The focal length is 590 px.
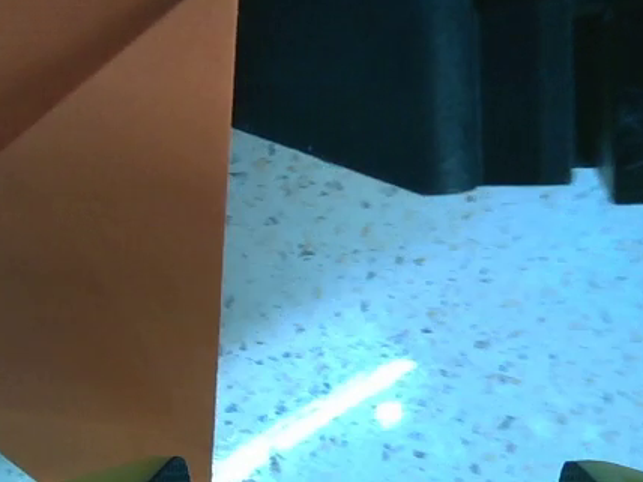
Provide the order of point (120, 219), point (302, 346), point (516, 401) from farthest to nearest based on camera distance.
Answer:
point (516, 401) > point (302, 346) > point (120, 219)

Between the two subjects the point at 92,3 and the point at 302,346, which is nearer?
the point at 92,3

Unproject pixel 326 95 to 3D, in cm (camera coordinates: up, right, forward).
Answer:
(1.6, 0.1, 6.8)

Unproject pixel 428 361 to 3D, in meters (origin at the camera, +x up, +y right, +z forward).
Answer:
(-0.035, 0.031, 0.165)

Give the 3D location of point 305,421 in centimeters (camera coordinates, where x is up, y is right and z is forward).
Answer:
(-4.6, -0.4, 14.9)

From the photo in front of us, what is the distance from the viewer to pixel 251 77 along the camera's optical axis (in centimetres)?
7.1

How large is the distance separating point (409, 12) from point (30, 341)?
3.11 inches

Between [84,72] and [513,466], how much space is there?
168 mm

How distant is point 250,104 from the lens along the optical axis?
7.2 centimetres

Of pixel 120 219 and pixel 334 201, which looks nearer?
pixel 120 219

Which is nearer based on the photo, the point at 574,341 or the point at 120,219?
the point at 120,219

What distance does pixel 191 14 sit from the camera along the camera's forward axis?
0.07m

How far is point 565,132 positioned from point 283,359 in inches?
3.92

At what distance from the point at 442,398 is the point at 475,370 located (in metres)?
0.01

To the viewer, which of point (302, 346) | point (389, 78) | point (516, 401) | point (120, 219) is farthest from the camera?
point (516, 401)

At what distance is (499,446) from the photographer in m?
0.18

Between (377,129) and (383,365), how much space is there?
0.10 metres

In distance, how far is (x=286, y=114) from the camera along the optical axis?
70 mm

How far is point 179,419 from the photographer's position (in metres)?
0.10

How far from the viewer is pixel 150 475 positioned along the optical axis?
0.08 metres

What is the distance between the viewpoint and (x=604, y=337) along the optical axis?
199 millimetres

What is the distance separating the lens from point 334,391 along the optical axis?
153 mm

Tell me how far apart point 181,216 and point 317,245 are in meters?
0.07
